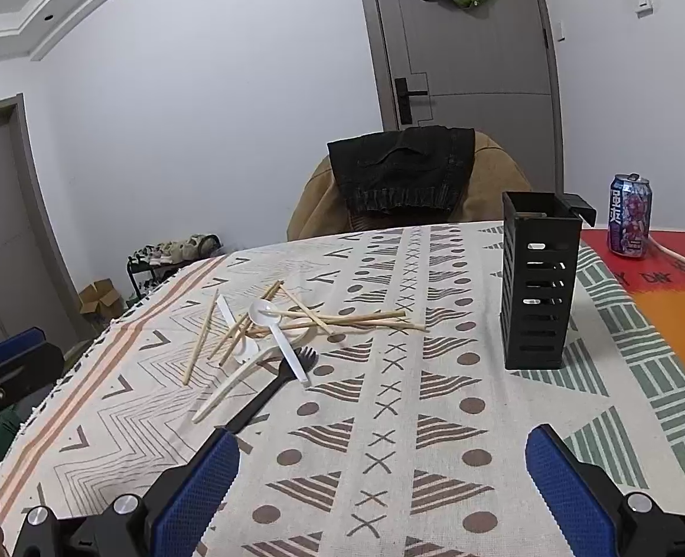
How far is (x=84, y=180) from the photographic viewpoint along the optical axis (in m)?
2.02

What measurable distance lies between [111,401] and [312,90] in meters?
1.69

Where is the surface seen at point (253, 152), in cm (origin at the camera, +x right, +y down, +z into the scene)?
(-48.2, -67.6, 181.6)

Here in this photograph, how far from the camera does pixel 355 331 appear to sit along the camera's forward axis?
35.0 centimetres

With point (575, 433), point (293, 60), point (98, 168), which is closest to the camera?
point (575, 433)

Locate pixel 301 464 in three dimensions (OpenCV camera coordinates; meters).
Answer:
(-0.029, 0.120, 0.216)

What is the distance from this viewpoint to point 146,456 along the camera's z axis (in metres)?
0.24

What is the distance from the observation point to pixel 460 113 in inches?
61.60

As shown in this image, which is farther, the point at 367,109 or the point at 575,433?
the point at 367,109

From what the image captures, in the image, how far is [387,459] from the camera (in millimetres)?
207

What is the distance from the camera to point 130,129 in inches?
72.37

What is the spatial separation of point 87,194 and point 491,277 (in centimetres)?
267.9

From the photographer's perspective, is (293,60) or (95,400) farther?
(293,60)

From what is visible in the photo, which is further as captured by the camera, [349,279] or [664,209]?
[664,209]

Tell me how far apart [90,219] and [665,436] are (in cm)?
291.8

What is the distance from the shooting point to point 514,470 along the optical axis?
0.17m

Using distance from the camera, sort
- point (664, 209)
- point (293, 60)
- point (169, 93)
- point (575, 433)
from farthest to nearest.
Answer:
point (169, 93)
point (293, 60)
point (664, 209)
point (575, 433)

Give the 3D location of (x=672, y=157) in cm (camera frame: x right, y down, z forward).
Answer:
(90.1, -38.9, 66.2)

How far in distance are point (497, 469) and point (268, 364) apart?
223 millimetres

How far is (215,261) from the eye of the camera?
2.207ft

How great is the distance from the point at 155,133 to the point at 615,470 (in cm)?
233.6

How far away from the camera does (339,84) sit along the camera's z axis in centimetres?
160.4

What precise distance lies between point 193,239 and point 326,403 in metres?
1.89
